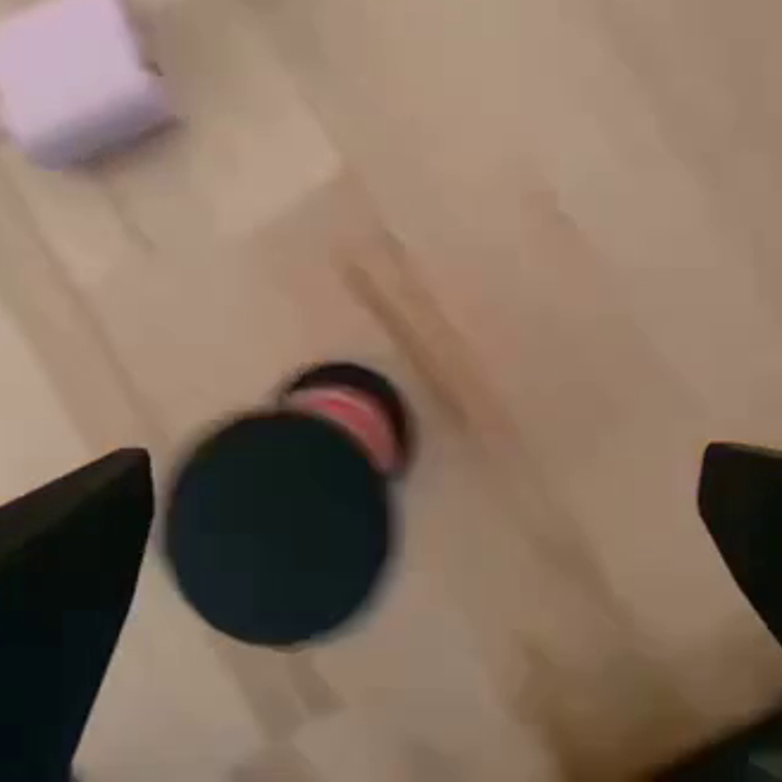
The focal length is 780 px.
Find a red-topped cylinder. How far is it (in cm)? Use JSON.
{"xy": [284, 509], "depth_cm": 14.3}
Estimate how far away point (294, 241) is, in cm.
24.4
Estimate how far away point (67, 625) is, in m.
0.08
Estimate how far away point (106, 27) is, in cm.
22.0
